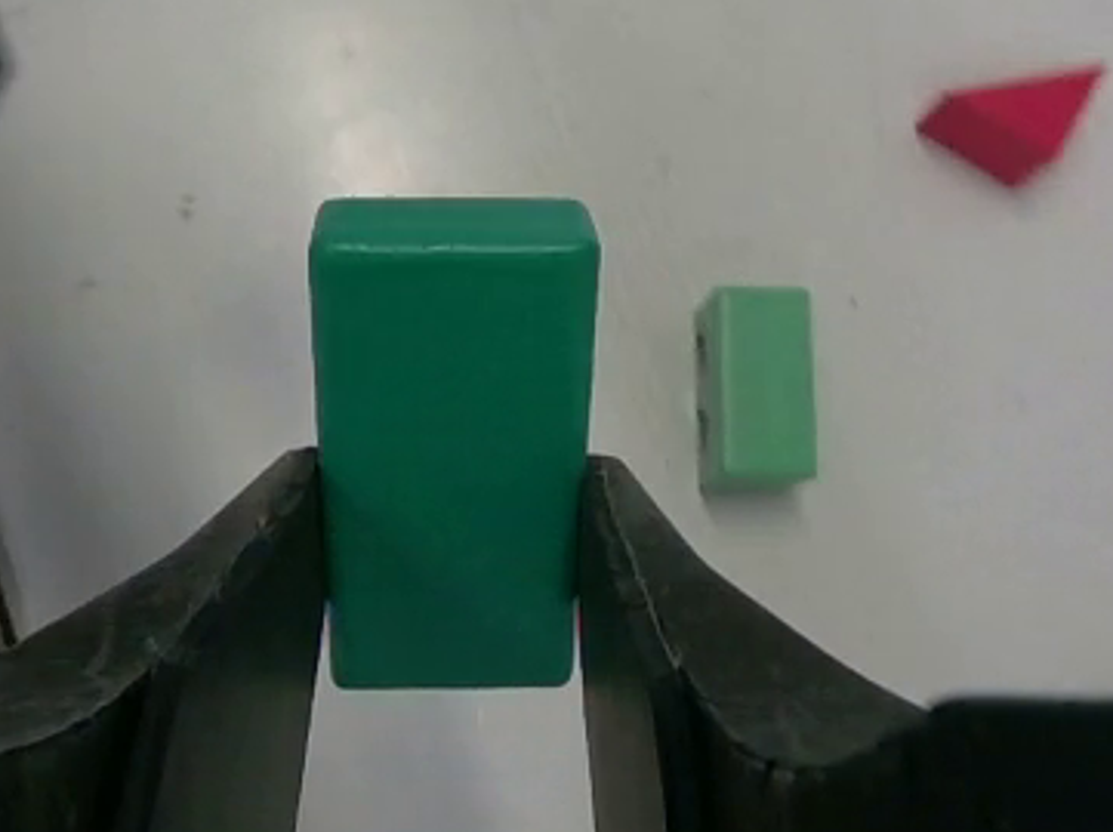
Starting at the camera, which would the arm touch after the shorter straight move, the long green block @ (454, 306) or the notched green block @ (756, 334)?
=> The long green block
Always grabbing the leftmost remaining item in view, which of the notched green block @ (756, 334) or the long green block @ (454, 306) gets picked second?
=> The notched green block
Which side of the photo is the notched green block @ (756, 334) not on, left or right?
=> Left
